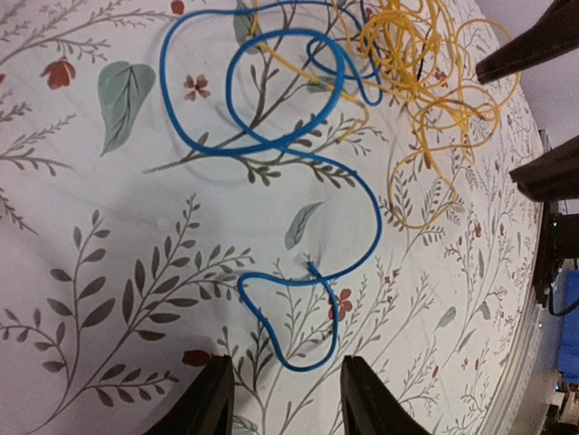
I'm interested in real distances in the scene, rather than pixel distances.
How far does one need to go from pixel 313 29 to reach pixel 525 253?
0.315 m

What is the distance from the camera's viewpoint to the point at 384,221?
143mm

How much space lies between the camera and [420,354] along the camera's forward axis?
6.02 inches

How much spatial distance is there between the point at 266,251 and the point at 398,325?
0.085 m

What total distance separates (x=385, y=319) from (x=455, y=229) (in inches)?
3.33

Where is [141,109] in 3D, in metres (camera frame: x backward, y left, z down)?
(-0.090, 0.048, -0.034)

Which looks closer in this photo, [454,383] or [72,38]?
[72,38]

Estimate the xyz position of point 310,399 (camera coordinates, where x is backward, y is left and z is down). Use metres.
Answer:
(-0.113, -0.010, 0.078)

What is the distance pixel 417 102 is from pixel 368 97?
0.154 feet

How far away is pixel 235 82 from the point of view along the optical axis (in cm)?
10.9

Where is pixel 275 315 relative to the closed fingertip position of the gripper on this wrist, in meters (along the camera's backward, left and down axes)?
(-0.015, 0.004, -0.014)

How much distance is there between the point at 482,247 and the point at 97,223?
240 mm

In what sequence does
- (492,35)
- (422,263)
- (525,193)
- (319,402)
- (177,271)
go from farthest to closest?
(492,35) → (422,263) → (319,402) → (177,271) → (525,193)

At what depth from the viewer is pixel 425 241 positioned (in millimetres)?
160

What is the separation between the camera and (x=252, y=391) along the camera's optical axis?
10.1 cm

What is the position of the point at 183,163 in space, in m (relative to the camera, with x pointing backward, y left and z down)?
(-0.096, 0.034, -0.016)

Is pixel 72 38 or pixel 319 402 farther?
pixel 319 402

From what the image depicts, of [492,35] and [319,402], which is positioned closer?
[319,402]

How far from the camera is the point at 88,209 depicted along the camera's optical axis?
8.0 cm

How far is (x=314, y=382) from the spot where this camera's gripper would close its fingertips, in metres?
0.030

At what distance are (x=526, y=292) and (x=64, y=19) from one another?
1.405 feet

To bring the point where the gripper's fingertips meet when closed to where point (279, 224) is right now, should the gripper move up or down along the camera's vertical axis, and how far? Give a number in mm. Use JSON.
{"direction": "up", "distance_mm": 48}

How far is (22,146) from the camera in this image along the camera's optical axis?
0.069 meters

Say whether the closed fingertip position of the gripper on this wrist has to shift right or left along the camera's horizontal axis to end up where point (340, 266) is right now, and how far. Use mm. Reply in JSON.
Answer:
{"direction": "right", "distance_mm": 22}

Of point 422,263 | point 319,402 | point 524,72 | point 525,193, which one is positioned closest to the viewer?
point 525,193

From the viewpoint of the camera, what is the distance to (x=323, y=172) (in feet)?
0.413

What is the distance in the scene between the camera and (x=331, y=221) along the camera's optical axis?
0.413 feet
